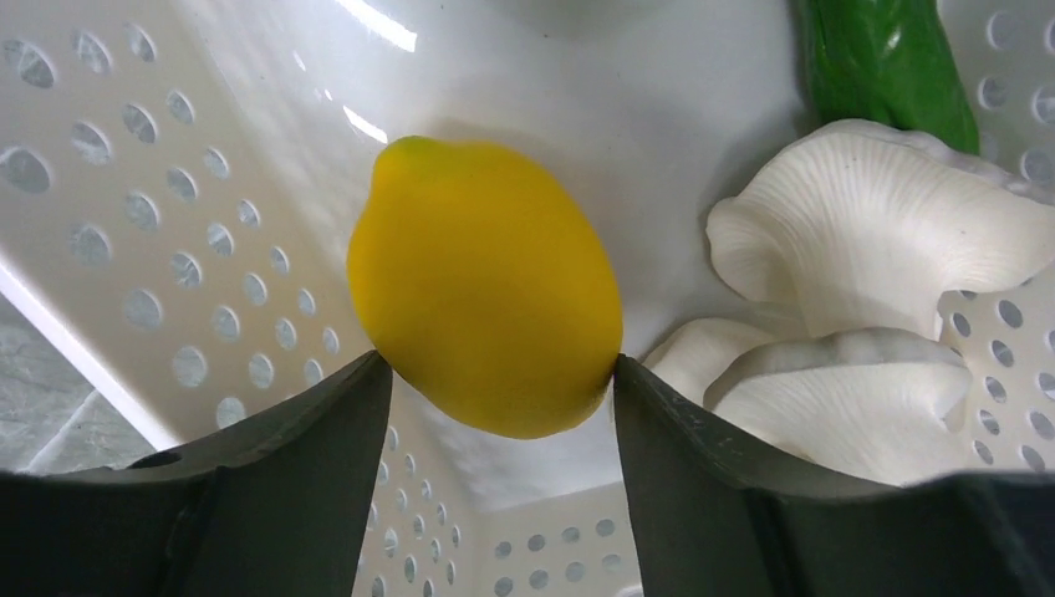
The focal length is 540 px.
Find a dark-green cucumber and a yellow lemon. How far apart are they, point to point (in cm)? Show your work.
Dark-green cucumber: pixel (883, 62), depth ~ 12.5 cm
Yellow lemon: pixel (485, 286), depth ~ 12.7 cm
Offset in the image plane ~ 10.7 cm
Depth offset = 12.7 - 12.5 = 0.2 cm
Distance = sqrt(offset in the image plane**2 + depth offset**2) = sqrt(10.7**2 + 0.2**2) = 10.7 cm
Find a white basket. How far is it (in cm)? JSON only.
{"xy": [187, 249], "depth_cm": 11.3}
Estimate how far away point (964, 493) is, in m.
0.04
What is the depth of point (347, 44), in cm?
14.2
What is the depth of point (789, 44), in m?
0.15
